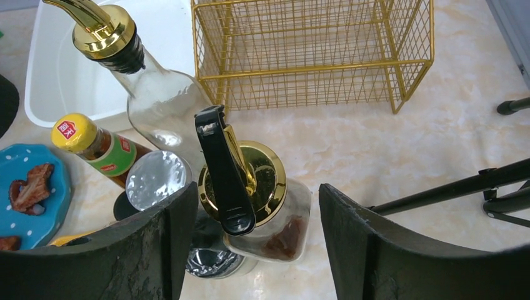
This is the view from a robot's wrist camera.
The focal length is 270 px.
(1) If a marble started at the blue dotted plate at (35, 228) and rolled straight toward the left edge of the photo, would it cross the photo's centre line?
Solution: No.
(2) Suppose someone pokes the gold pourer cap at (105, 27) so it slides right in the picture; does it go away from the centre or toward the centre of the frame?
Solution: Toward the centre.
